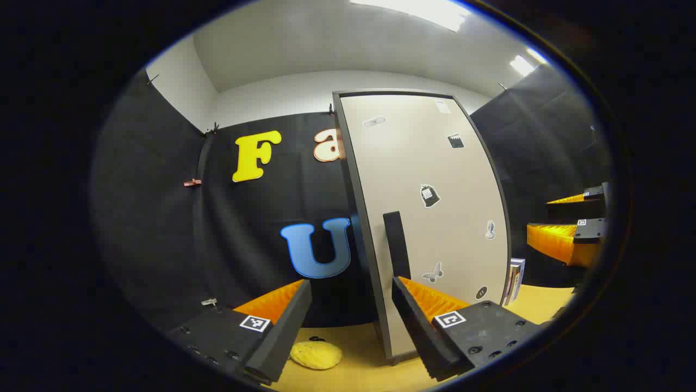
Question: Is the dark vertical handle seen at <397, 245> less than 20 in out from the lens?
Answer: yes

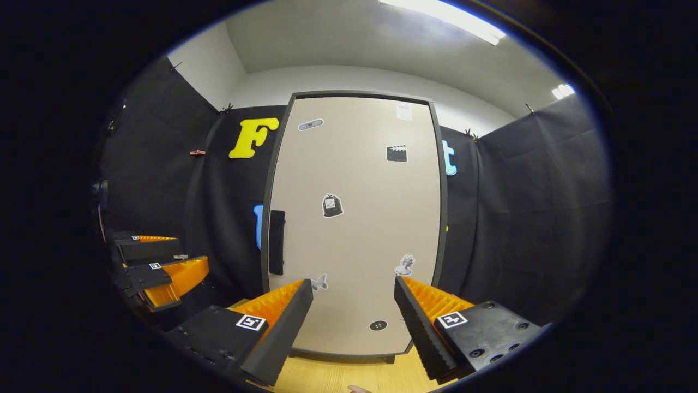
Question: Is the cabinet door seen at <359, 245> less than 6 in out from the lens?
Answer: no

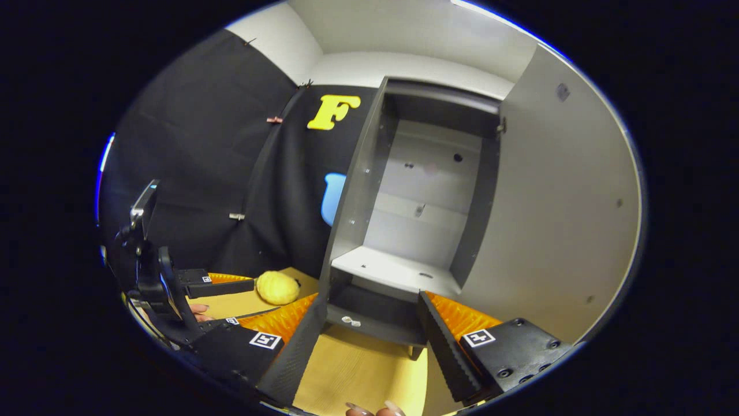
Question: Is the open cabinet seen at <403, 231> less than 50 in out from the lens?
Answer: yes

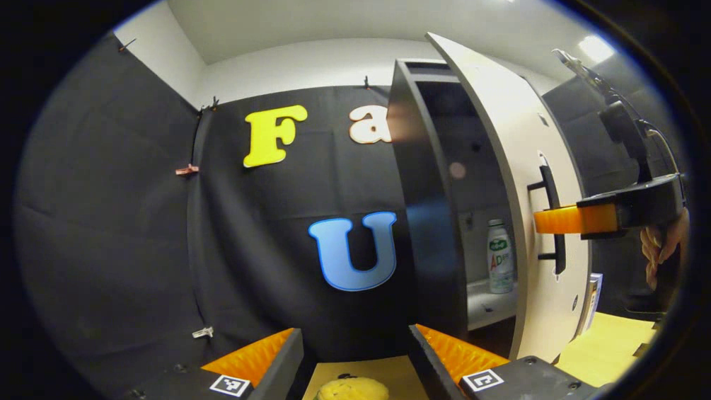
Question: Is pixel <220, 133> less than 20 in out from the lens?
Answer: no

